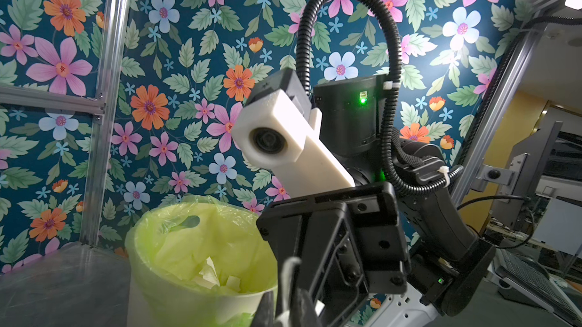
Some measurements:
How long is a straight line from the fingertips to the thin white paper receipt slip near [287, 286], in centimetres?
1.6

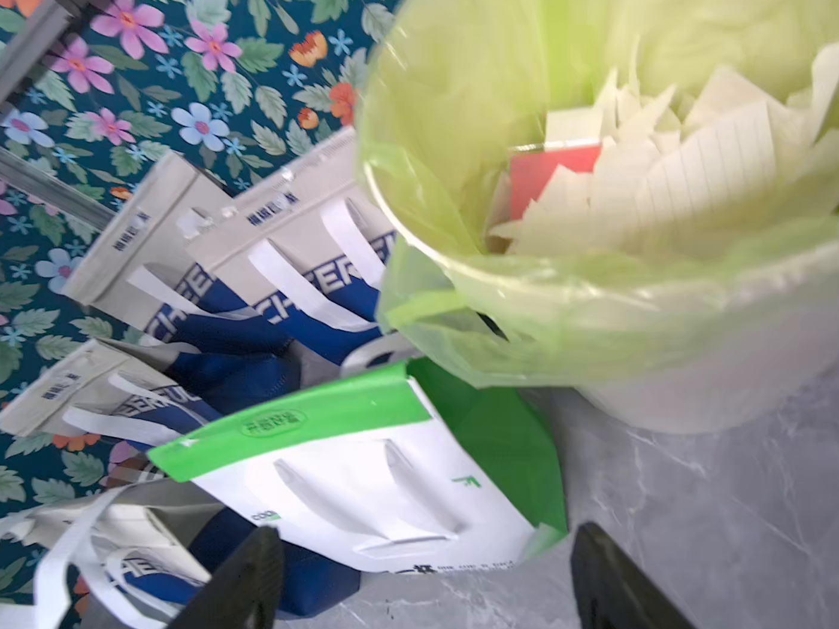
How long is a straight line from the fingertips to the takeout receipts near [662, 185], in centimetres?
25.0

